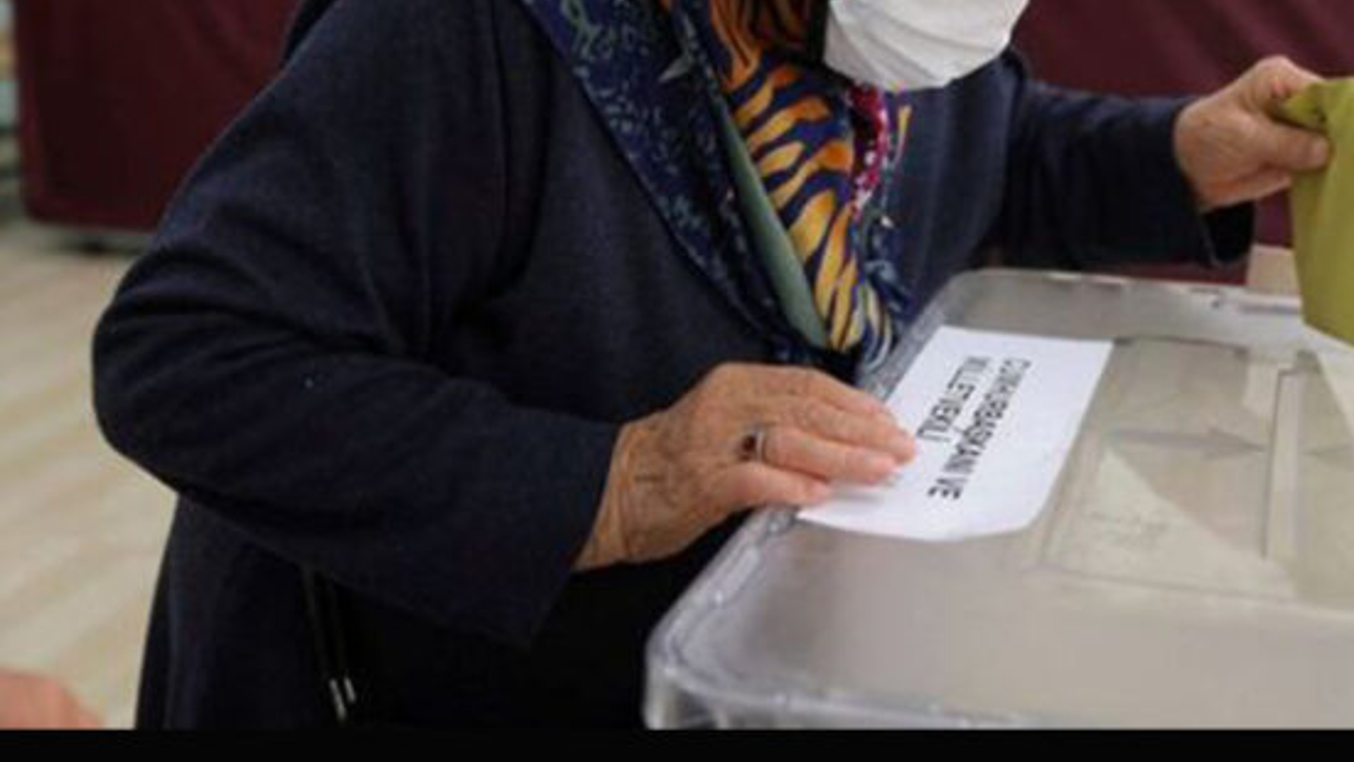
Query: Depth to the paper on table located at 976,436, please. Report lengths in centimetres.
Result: 113.0 cm.
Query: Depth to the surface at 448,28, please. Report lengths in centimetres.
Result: 115.8 cm.
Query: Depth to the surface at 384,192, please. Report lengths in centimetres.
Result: 113.8 cm.
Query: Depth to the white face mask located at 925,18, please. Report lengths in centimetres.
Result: 127.6 cm.
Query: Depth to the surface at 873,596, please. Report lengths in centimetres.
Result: 98.7 cm.
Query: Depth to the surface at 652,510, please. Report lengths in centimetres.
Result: 108.6 cm.
